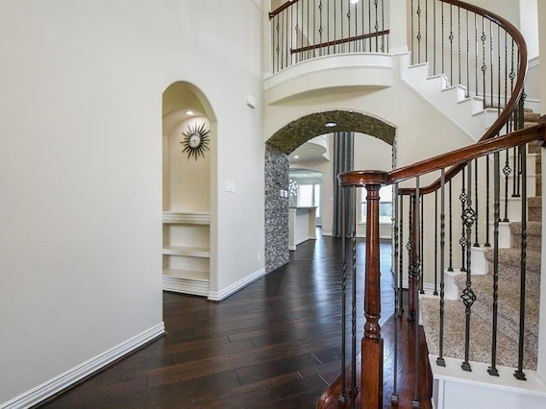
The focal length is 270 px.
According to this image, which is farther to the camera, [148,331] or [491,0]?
[491,0]

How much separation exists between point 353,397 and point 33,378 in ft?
5.14

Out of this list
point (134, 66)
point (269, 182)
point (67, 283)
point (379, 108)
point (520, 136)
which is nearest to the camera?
point (520, 136)

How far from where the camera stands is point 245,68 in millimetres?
3485

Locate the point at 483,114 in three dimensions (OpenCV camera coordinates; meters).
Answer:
(2.26, -0.97, 3.04)

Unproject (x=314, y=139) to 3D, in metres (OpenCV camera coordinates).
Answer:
(0.97, -1.52, 6.47)

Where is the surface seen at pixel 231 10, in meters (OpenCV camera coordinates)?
(-0.49, -2.24, 3.14)

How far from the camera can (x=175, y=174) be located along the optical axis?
12.3 ft

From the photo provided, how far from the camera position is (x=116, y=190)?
5.90ft

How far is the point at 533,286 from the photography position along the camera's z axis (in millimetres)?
1508

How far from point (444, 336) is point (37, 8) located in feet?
8.59

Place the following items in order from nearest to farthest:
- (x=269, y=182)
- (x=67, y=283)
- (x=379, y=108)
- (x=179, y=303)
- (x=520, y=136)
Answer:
(x=520, y=136) → (x=67, y=283) → (x=179, y=303) → (x=379, y=108) → (x=269, y=182)

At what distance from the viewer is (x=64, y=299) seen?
148 cm

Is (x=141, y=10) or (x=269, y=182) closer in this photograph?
(x=141, y=10)

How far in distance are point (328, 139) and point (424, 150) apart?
5128mm

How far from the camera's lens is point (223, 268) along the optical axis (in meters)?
3.00

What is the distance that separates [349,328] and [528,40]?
4954 mm

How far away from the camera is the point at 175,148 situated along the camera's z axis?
3751 millimetres

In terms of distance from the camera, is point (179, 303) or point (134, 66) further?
point (179, 303)

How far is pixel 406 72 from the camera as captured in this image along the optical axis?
3.36 metres

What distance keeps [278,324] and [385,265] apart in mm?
2968

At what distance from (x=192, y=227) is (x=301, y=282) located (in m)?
1.61

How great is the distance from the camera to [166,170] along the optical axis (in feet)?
12.4
